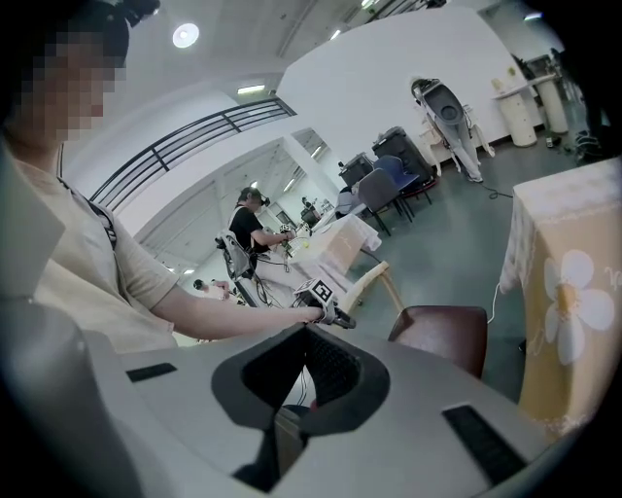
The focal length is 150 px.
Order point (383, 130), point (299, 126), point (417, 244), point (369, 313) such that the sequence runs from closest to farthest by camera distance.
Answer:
1. point (369, 313)
2. point (417, 244)
3. point (383, 130)
4. point (299, 126)

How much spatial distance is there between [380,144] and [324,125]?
1.63 metres

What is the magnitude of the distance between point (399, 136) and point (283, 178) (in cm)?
358.6

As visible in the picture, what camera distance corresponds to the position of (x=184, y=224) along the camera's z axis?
2.65 metres

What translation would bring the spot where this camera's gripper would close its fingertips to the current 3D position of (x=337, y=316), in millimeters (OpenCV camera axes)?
(92, 129, 281)

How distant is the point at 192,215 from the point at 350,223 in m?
3.29

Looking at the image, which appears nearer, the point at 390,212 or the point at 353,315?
the point at 353,315

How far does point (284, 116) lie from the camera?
2.78 meters

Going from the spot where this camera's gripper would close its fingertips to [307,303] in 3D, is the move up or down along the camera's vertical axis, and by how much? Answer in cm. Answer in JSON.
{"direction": "down", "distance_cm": 9.5}

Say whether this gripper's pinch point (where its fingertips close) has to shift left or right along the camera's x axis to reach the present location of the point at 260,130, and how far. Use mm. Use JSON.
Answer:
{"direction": "left", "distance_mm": 888}

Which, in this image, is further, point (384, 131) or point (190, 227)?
point (190, 227)

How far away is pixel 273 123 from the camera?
2.43 meters

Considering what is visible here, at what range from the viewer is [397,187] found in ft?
4.54

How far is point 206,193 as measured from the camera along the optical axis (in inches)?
100.10

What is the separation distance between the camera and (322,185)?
9.511ft

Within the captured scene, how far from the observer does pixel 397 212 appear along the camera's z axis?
202.4cm

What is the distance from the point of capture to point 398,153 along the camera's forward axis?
1726 millimetres

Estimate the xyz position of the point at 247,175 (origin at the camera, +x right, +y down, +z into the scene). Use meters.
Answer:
(-1.521, -1.928, 3.332)

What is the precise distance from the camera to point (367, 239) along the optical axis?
1394mm

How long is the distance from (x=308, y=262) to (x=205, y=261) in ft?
16.49

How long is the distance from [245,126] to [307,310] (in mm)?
3526

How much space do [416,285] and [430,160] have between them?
7.432 feet

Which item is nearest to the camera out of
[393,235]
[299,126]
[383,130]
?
[393,235]

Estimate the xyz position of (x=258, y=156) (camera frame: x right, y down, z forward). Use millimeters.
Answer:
(-1127, -2183, 2922)

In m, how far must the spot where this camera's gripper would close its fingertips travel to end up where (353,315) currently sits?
1.31

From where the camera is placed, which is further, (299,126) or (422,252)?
(299,126)

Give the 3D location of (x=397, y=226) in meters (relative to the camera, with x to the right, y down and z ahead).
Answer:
(1.200, -0.338, 1.755)
